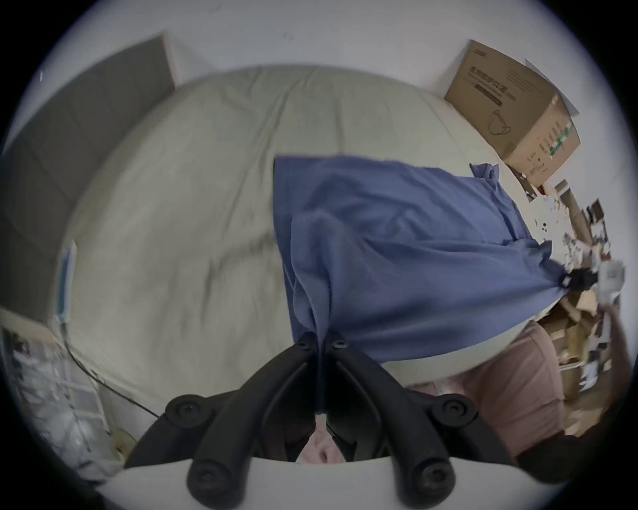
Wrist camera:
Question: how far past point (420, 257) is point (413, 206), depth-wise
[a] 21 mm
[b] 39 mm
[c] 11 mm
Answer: b

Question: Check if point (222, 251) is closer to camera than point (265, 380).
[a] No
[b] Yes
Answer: a

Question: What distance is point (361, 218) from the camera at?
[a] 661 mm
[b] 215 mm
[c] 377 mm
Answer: b

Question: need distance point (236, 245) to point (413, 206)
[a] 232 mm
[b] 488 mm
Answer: a

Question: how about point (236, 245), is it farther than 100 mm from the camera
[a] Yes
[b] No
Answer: a

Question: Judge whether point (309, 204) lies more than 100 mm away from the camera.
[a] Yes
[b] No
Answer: a

